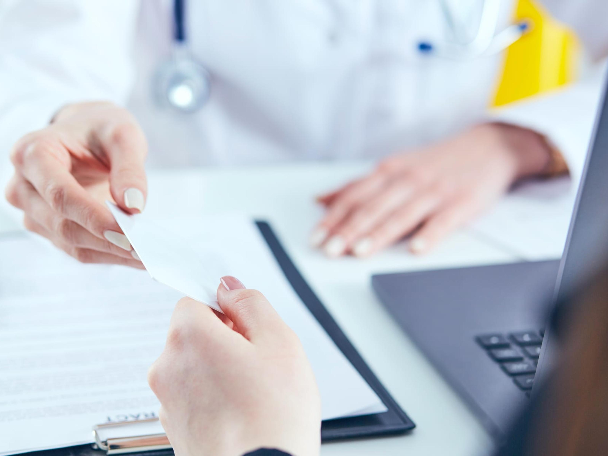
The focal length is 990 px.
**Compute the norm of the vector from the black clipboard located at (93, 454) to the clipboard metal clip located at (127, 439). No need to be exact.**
2 cm

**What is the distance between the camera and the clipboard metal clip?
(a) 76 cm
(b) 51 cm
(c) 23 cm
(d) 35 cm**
(b) 51 cm

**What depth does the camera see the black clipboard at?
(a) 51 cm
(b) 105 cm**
(a) 51 cm

